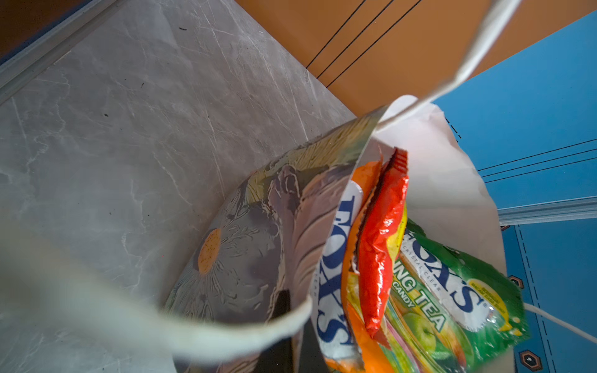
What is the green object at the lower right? It is a packet of green tea candy.
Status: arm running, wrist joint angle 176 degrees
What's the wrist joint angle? The wrist joint angle is 176 degrees.
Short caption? Candy packets in a paper bag
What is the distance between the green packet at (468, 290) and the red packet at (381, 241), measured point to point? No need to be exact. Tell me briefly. Around 11 centimetres, point to point.
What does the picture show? A close view into a patterned paper bag with white handles holding colourful candy packets, above a grey marbled floor.
